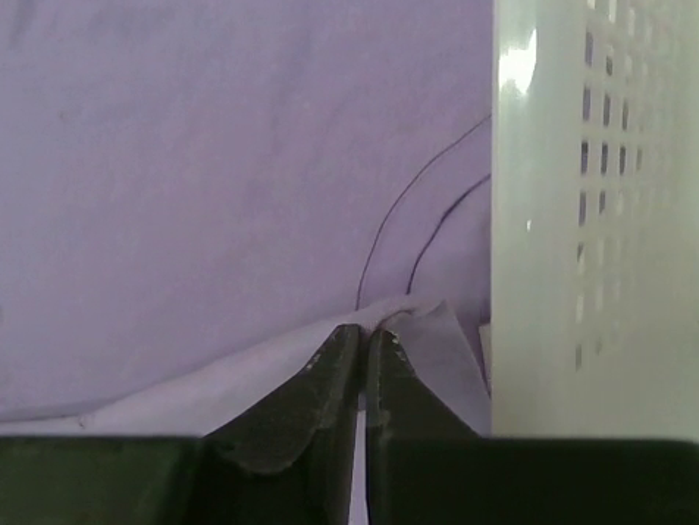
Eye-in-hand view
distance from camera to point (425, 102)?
~0.217 m
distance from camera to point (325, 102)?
~0.236 m
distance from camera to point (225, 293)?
~0.273 m
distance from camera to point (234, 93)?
~0.256 m
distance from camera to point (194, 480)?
~0.040 m
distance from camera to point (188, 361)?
~0.290 m
